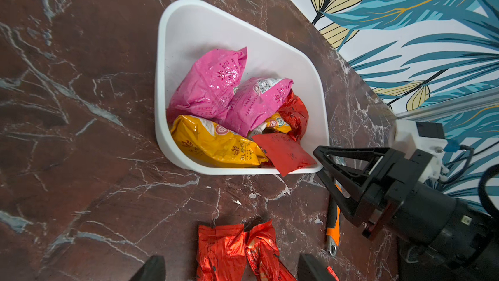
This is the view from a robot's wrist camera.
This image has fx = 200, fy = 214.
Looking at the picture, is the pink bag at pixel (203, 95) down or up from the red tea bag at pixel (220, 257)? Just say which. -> Up.
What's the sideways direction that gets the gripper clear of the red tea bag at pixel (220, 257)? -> Right.
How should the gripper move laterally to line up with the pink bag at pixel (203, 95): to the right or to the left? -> Left.
